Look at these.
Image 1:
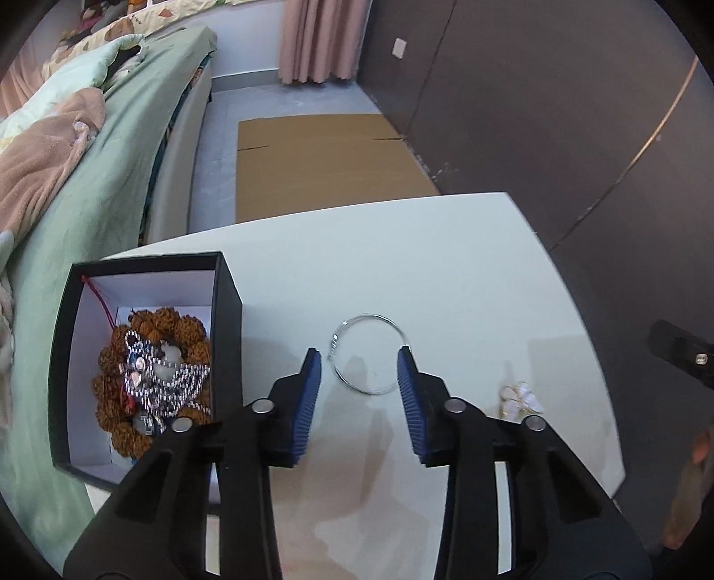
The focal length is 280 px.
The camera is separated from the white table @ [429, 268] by 0.21 m.
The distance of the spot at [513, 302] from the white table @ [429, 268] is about 0.08 m.
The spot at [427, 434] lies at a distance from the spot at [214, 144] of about 1.18 m.
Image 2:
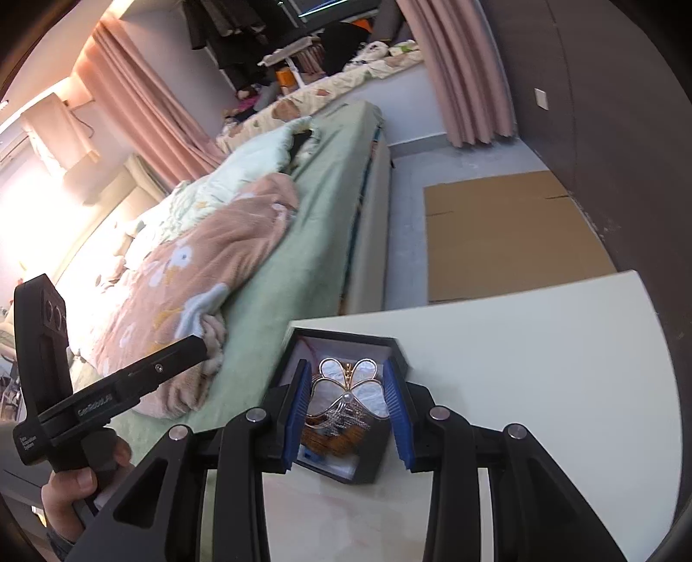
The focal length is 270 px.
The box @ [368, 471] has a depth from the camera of 0.17 m.
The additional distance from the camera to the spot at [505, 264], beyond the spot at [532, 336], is 0.56 m.
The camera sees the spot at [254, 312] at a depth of 0.40 m.
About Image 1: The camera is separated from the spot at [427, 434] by 0.07 m.
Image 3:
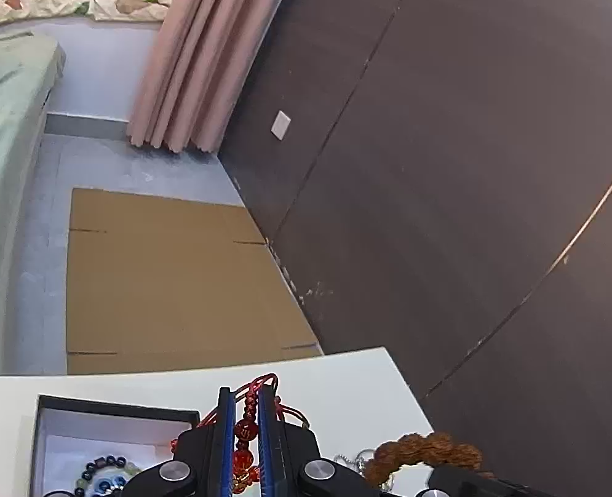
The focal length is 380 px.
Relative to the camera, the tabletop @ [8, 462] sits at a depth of 0.16 m.
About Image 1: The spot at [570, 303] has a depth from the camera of 0.21 m.
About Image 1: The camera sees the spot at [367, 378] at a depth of 0.16 m.
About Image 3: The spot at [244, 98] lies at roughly 1.63 m from the camera.
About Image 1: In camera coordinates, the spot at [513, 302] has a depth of 0.20 m.
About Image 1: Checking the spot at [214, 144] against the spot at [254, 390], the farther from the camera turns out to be the spot at [214, 144].
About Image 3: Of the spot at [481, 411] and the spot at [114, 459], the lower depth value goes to the spot at [114, 459].
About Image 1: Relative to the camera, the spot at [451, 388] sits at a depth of 0.16 m.
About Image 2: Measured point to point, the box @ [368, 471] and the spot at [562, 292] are 0.25 m apart.
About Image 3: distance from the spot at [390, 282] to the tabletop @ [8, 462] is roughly 0.86 m
